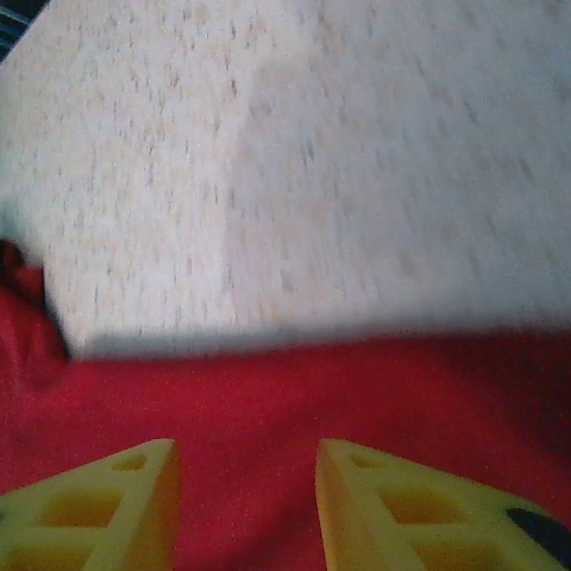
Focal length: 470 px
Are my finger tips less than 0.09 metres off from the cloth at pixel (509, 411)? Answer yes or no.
Yes.
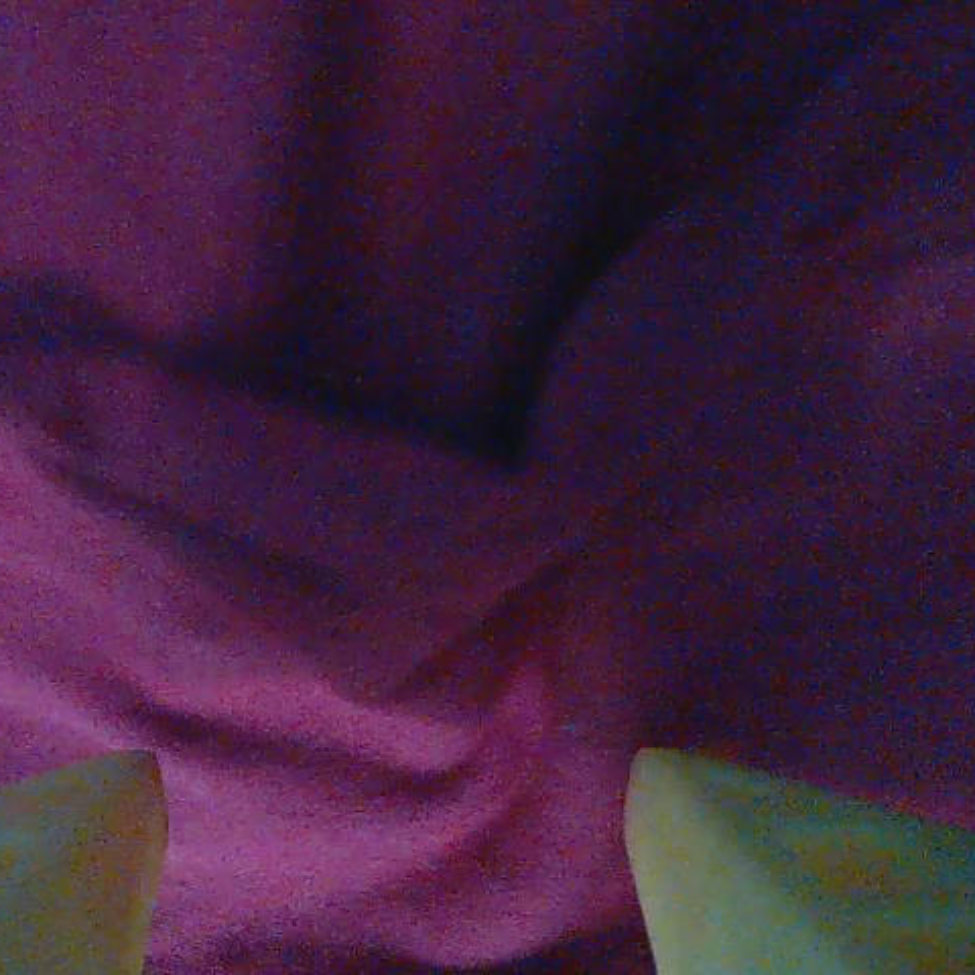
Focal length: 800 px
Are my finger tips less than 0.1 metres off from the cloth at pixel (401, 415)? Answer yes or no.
Yes.
